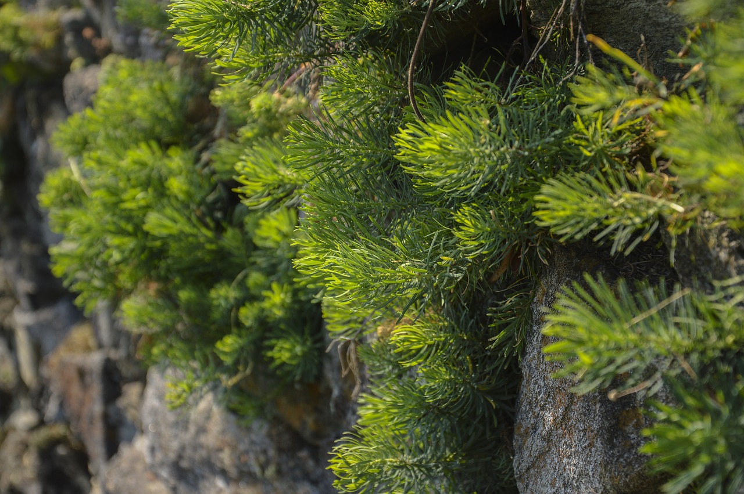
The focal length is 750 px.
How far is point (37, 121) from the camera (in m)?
0.91
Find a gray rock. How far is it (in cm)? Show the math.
Position in the image: (89, 403)
Edges: (79, 355), (104, 472)
Size in the image = √((104 - 79)² + (472 - 355)²) = 120 px
True size ≈ 13.0 cm
Distance = focal length · true size / size in the image = 750 · 13.0 / 120 = 81.2 cm
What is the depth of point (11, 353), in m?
1.02
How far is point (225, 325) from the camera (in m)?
0.56
